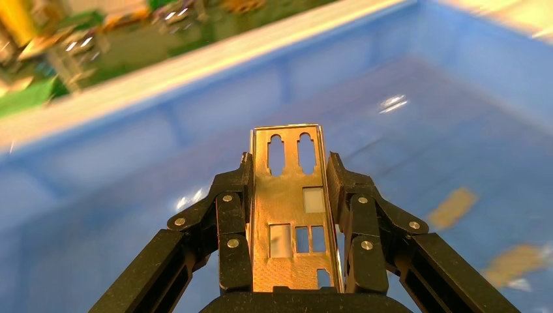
Input: Which of these is closer to the viewer: point (492, 23) or point (325, 228)? Tell me briefly.
Output: Point (325, 228) is closest.
Input: Tell me how far into the scene point (302, 227) sits, measured from the camera. No need to be exact. Tell me briefly.
Output: I'd estimate 147 millimetres.
Input: Along the optical axis, what's the offset from point (424, 243) to point (214, 276)? No need to be exact. Tell me briefly.
Output: By about 132 millimetres.
Input: Is it more than 90 millimetres from the camera to point (514, 291)? Yes or no?
Output: Yes.
Input: Distance of point (237, 233) from camera < 200 millimetres? Yes or no?
Output: Yes.
